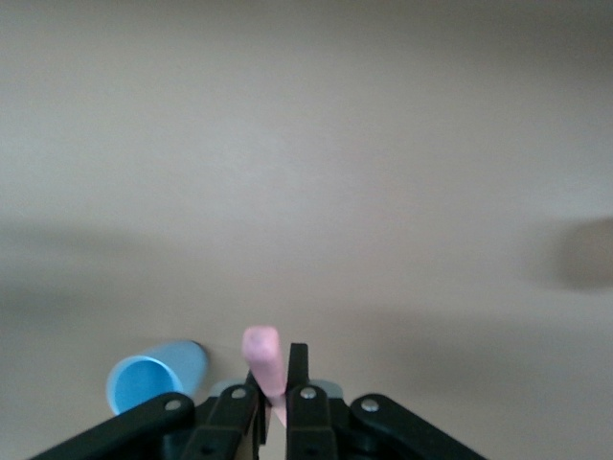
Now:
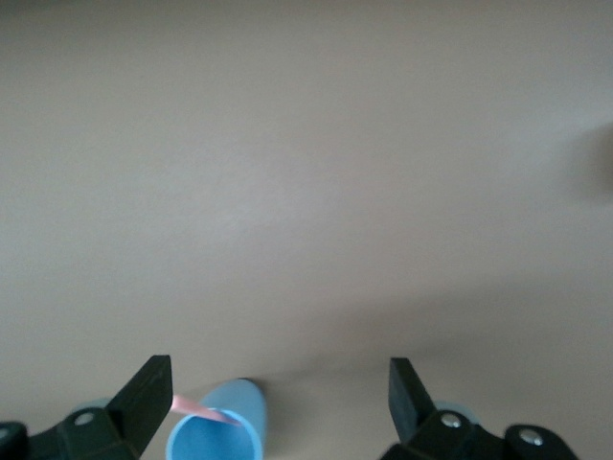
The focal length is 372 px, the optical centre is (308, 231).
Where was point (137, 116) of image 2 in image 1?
[164, 99]
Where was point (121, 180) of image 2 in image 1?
[137, 150]
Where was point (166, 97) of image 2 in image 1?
[191, 89]
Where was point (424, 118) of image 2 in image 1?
[407, 165]
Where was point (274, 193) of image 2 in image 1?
[259, 195]
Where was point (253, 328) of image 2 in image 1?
[212, 302]
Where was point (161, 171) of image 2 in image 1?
[172, 151]
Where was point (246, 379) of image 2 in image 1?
[196, 343]
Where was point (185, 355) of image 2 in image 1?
[153, 308]
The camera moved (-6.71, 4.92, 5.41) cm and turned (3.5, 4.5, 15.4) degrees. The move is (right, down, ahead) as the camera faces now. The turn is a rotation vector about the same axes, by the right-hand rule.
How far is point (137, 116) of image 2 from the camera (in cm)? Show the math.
In image 1: (164, 99)
Lens distortion: small
With the camera's turn undone = (164, 99) rotated by (-3.5, -4.5, -15.4) degrees = (104, 167)
Shift in y = 167 − 116 = 51 px
Pixels from centre = 167 − 231 = -64 px
Depth = (focal length × move down − pixels from centre × move ahead) / shift = (372 × 4.92 − (-64) × 5.41) / 51 = (1830.24 − (-346.24)) / 51 = 2176.48 / 51 = 42.7 cm
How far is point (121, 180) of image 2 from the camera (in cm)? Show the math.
In image 1: (137, 150)
Lens distortion: small
With the camera's turn undone = (137, 150) rotated by (-3.5, -4.5, -15.4) degrees = (89, 224)
Shift in y = 224 − 180 = 44 px
Pixels from centre = 224 − 231 = -7 px
Depth = (focal length × move down − pixels from centre × move ahead) / shift = (372 × 4.92 − (-7) × 5.41) / 44 = (1830.24 − (-37.87)) / 44 = 1868.11 / 44 = 42.5 cm
